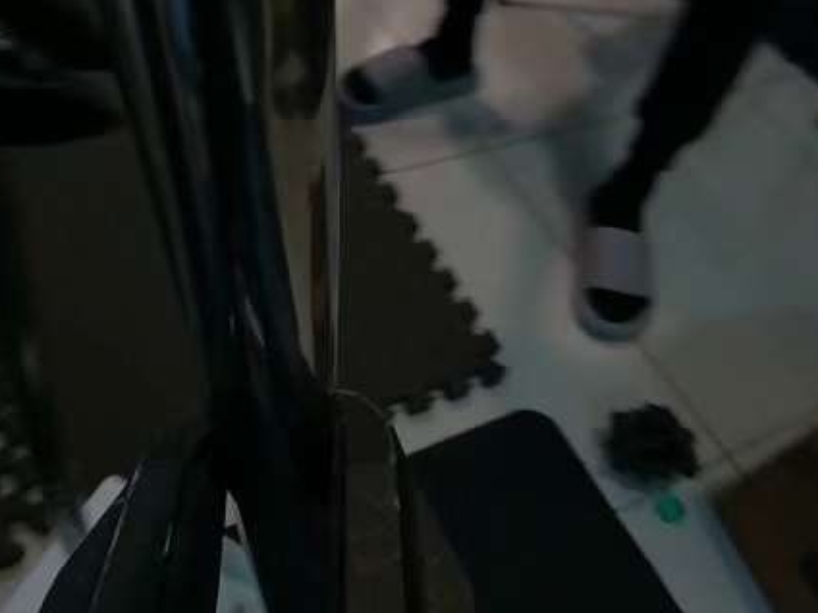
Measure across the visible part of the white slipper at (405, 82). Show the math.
Real size ≈ 8.8 cm
Endpoints: (394, 48), (414, 108)
Size in pixels = sqrt((414 - 394)^2 + (108 - 48)^2) = 63 px
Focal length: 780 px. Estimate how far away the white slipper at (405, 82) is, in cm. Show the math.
Depth = focal length * real size / size in pixels = 780 * 8.8 / 63 = 109.0 cm
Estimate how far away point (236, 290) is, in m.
0.077
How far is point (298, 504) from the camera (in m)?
0.094
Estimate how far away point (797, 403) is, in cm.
91.8
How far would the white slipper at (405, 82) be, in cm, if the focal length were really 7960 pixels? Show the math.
Depth = focal length * real size / size in pixels = 7960 * 8.8 / 63 = 1111.9 cm
